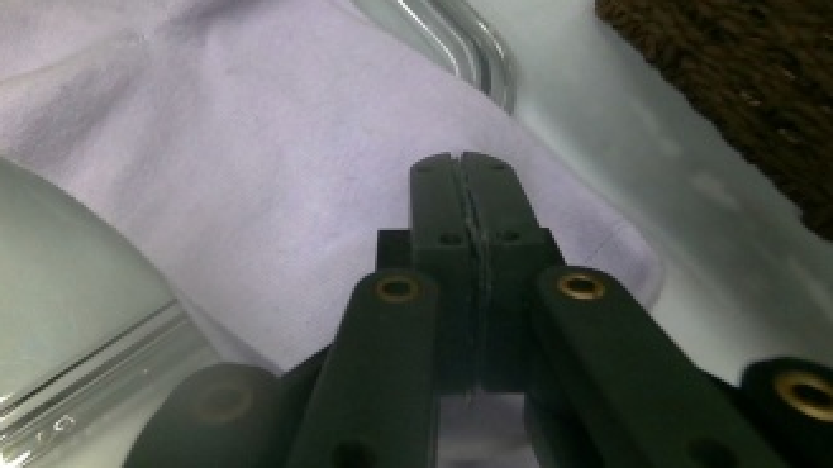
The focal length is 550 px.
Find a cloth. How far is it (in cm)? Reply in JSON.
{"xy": [175, 74], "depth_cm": 12.8}
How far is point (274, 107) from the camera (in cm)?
12.5
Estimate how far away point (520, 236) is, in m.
0.075
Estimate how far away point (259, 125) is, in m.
0.122
